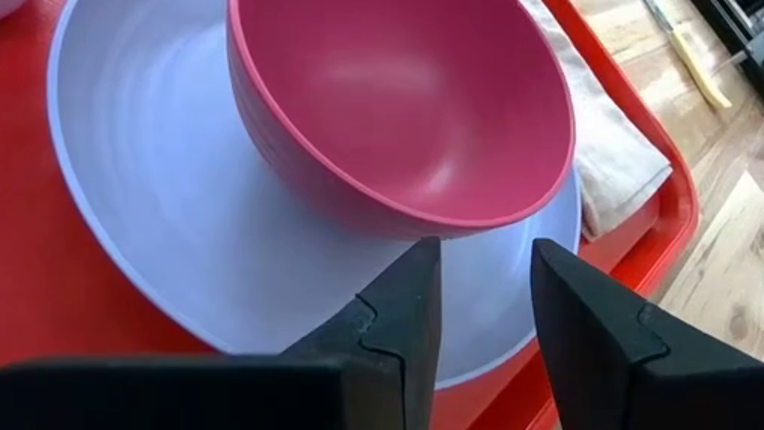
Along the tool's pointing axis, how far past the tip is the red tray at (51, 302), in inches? approx. 1.7 inches
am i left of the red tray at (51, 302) no
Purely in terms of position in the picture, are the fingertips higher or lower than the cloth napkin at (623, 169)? lower
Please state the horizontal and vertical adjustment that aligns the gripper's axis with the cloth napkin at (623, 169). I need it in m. right by 0.115 meters / down by 0.058 meters
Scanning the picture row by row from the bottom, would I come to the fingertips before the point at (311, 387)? no
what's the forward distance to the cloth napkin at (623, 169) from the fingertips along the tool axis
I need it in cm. approx. 23.5 centimeters
